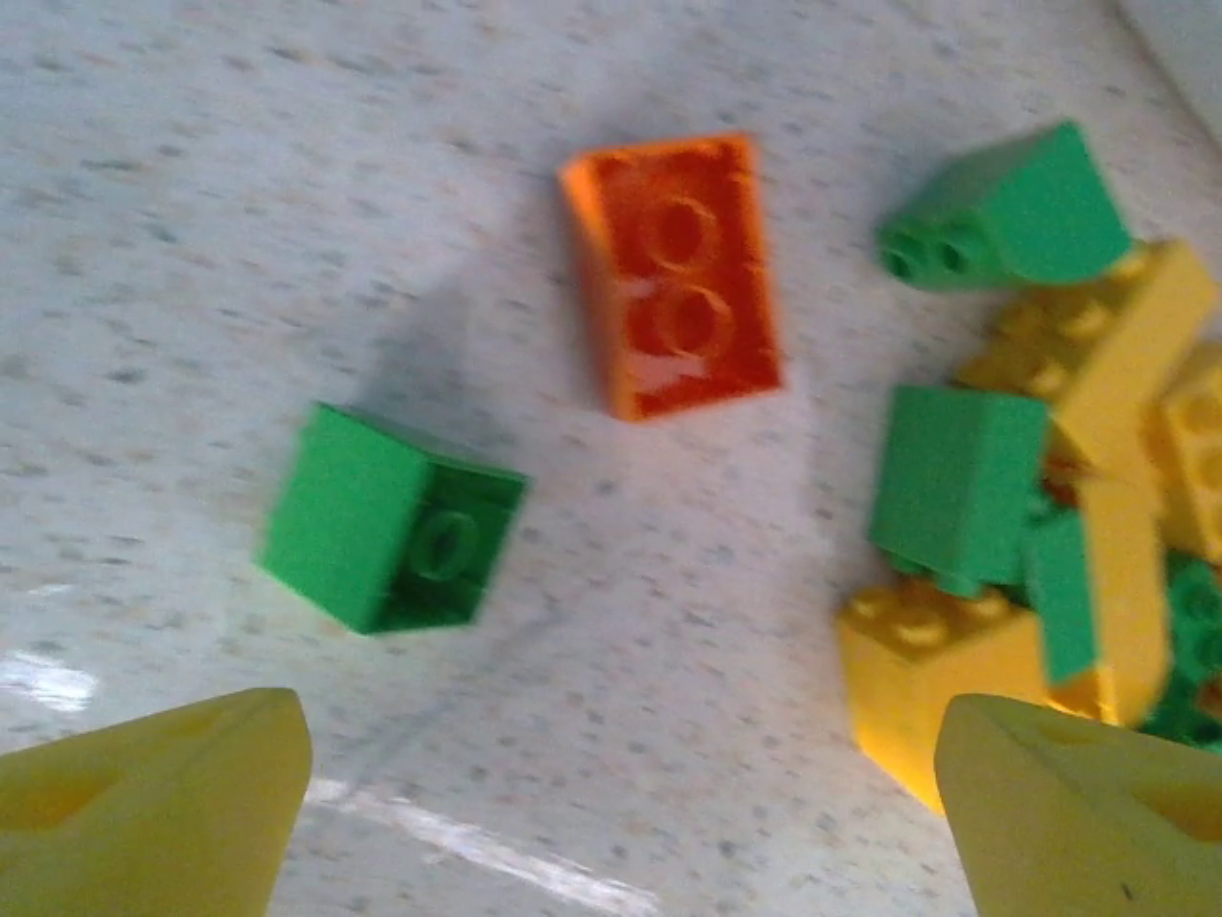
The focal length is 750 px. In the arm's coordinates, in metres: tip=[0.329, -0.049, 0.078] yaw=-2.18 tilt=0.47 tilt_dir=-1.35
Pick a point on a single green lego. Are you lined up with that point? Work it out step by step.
Single green lego: pixel (392, 520)
Spot straight below the gripper: (518, 581)
Gap right in the picture ≈ -0.026 m
Gap up in the picture ≈ 0.021 m
Picture right, in the arm's axes = (cos(yaw), sin(yaw)) = (cos(-2.18), sin(-2.18)) = (-0.572, -0.820)
Picture up, in the arm's axes = (-sin(yaw), cos(yaw)) = (0.820, -0.572)
Move = gap right * picture right + gap up * picture up = -0.026 * (-0.572, -0.820) + 0.021 * (0.820, -0.572) = (0.032, 0.009) m
Goal = tip + move = (0.329, -0.049) + (0.032, 0.009) = (0.361, -0.040) m
Length of the move = sqrt(0.032^2 + 0.009^2) = 0.033 m
Lined up (within 0.02 m)? 0.033 >= 0.02, so no
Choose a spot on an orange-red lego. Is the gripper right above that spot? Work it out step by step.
Orange-red lego: pixel (673, 272)
Spot straight below the gripper: (518, 581)
Gap right in the picture ≈ 0.026 m
Gap up in the picture ≈ 0.062 m
Picture right, in the arm's axes = (cos(yaw), sin(yaw)) = (cos(-2.18), sin(-2.18)) = (-0.572, -0.820)
Picture up, in the arm's axes = (-sin(yaw), cos(yaw)) = (0.820, -0.572)
Move = gap right * picture right + gap up * picture up = 0.026 * (-0.572, -0.820) + 0.062 * (0.820, -0.572) = (0.036, -0.057) m
Goal = tip + move = (0.329, -0.049) + (0.036, -0.057) = (0.365, -0.106) m
Length of the move = sqrt(0.036^2 + (-0.057)^2) = 0.067 m
Lined up (within 0.02 m)? 0.067 >= 0.02, so no
